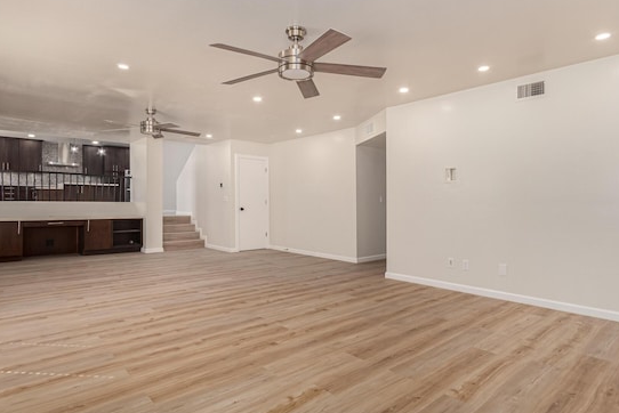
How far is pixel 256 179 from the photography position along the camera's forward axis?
8775 millimetres

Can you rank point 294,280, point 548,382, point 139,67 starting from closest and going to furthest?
point 548,382, point 139,67, point 294,280

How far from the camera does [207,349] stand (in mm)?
2777

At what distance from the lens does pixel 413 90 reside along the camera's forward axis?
4.71m

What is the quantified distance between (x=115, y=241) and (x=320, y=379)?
7637mm

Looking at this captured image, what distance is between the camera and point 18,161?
31.5ft

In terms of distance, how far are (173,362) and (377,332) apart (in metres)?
1.72

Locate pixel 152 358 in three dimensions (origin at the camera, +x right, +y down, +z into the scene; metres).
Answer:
(-1.17, 1.14, 2.61)

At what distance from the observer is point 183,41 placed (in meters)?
3.33

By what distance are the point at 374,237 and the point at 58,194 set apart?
876cm

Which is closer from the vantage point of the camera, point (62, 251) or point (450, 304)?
point (450, 304)

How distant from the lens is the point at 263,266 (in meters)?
6.49

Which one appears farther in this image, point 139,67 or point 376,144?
point 376,144

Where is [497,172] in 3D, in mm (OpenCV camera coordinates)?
(2324, -416, 4405)

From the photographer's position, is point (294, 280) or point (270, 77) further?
point (294, 280)

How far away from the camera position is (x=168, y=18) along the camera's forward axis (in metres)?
2.91

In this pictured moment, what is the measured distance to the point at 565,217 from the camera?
12.8 feet

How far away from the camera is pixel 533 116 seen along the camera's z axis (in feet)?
13.4

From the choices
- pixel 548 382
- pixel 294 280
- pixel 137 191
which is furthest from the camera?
pixel 137 191

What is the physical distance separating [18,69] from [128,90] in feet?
3.79

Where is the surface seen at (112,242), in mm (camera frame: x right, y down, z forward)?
(-4513, 825, 8014)

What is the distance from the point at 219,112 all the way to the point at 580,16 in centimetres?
479

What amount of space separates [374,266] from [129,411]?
510cm
